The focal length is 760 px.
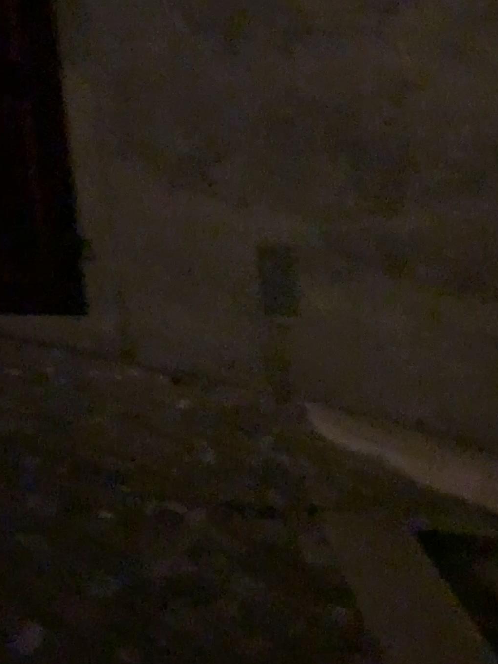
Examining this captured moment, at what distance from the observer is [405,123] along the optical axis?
2.78 m

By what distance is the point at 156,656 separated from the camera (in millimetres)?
1829

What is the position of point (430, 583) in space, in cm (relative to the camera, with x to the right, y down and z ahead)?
(51, 71, 219)

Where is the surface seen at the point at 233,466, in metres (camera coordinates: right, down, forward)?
(-0.05, 0.47, 2.72)

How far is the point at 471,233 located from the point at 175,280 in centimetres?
121

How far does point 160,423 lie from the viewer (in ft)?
9.67

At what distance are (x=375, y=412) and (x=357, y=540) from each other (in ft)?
2.86

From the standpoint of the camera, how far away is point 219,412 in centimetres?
310

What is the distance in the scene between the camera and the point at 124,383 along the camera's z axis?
10.5ft

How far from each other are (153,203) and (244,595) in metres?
1.65

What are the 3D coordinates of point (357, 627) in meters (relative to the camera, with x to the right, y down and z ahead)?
(0.27, 0.74, 1.96)

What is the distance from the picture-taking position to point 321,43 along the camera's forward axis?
9.05ft

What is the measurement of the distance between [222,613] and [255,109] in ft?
5.97

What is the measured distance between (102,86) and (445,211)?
1.45 metres

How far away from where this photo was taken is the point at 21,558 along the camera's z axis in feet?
6.83

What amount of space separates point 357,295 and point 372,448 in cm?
60

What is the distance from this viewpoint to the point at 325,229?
2986 mm

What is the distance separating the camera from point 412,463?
9.54 ft
